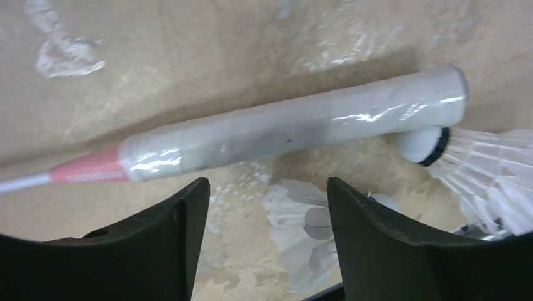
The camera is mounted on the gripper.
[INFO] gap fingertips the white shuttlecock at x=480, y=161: 110 mm
